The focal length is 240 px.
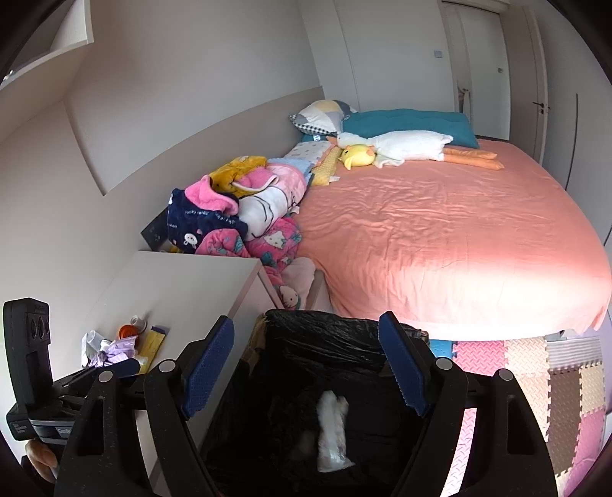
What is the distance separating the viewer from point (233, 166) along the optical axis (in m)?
0.889

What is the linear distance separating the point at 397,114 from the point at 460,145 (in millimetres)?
531

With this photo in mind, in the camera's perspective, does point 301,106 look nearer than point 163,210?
No

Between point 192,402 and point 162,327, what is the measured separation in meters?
0.384

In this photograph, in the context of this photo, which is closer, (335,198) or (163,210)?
(163,210)

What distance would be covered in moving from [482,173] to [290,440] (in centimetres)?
147.2

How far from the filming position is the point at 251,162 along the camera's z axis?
914mm

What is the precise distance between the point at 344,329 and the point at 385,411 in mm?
231

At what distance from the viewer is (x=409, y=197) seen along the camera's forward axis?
0.976m

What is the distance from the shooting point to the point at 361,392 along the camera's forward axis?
46.2 centimetres

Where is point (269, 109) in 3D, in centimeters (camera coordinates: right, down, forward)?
(-23.9, -95.3, 127.8)

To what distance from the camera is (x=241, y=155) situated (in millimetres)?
1093

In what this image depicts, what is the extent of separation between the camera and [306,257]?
0.836 metres

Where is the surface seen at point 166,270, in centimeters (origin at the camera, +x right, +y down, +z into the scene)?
(-33.6, 3.2, 49.0)

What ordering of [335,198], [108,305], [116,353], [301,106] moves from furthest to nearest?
[301,106] → [335,198] → [108,305] → [116,353]

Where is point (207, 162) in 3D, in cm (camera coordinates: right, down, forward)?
(-42.2, -40.6, 88.3)

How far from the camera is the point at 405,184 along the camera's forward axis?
3.472ft

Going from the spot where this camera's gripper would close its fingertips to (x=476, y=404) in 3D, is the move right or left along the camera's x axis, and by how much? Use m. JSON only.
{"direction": "right", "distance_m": 0.065}

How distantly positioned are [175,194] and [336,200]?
2.302 feet

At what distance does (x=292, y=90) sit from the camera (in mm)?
1554

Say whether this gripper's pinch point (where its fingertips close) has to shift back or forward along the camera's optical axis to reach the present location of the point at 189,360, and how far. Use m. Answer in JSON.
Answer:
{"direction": "back", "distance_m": 0.052}

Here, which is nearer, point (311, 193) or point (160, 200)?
point (160, 200)

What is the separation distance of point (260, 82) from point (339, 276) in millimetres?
1264

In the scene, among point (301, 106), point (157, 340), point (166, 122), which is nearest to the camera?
point (157, 340)

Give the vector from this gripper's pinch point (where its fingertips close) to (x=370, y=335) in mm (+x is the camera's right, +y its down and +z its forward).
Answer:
(112, 102, 262)

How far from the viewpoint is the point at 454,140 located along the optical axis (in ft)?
3.975

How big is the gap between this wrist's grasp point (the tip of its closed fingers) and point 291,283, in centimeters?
59.9
